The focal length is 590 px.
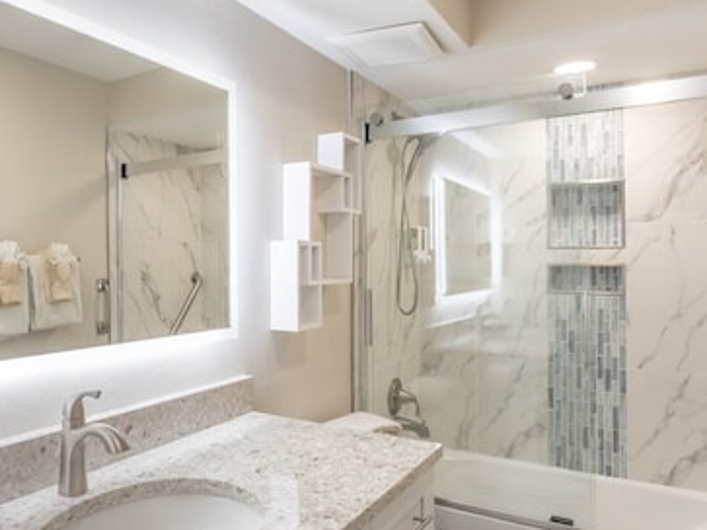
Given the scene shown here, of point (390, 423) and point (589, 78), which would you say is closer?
point (390, 423)

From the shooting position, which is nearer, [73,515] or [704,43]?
[73,515]

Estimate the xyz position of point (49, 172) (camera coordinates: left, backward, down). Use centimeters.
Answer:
(68, -121, -21)

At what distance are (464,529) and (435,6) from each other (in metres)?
1.96

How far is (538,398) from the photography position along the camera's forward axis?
8.29 feet

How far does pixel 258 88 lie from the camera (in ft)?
6.20

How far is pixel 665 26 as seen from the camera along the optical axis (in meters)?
2.28

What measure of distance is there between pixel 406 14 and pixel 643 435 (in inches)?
85.0

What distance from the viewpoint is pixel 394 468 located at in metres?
1.32

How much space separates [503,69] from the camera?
2.68m

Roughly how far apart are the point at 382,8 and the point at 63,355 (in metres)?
1.45

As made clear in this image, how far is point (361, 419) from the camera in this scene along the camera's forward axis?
7.57 feet

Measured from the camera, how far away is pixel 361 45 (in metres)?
2.20

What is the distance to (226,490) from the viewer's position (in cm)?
121

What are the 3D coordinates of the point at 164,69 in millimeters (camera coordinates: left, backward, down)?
(510, -1505, -528)

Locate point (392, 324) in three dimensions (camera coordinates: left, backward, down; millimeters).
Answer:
(-152, -2631, 257)

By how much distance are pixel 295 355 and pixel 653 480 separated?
1.85 meters

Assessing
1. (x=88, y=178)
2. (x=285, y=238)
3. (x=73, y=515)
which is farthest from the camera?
(x=285, y=238)

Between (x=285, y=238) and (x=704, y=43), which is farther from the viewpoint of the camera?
(x=704, y=43)

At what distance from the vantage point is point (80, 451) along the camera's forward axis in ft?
3.61

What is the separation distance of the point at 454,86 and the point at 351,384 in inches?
58.5

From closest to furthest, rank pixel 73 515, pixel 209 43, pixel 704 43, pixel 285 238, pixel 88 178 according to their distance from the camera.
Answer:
pixel 73 515 < pixel 88 178 < pixel 209 43 < pixel 285 238 < pixel 704 43

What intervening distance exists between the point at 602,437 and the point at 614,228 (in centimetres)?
93
